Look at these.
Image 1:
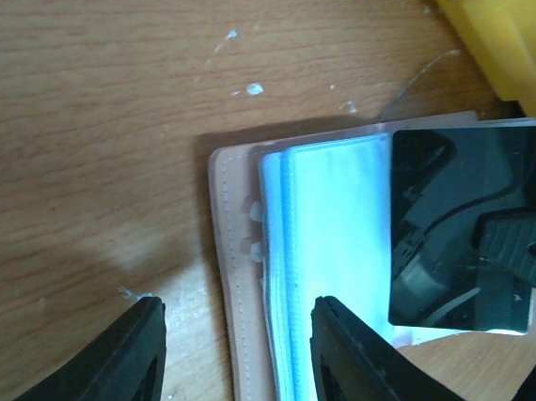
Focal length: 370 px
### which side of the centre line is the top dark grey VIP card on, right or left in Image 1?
right

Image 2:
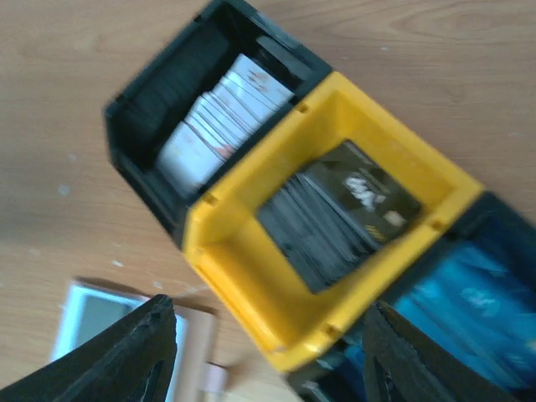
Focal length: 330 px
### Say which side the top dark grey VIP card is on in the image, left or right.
right

